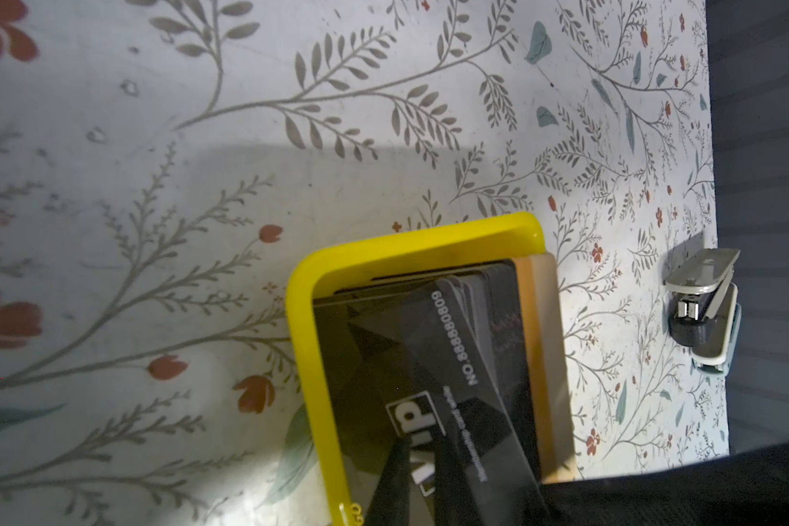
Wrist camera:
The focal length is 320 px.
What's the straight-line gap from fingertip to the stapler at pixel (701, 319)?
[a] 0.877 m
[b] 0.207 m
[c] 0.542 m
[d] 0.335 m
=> [d] 0.335 m
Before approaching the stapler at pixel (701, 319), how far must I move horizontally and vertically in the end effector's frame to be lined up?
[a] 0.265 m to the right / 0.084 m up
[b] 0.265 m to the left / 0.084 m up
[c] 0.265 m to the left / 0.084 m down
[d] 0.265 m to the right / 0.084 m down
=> [d] 0.265 m to the right / 0.084 m down
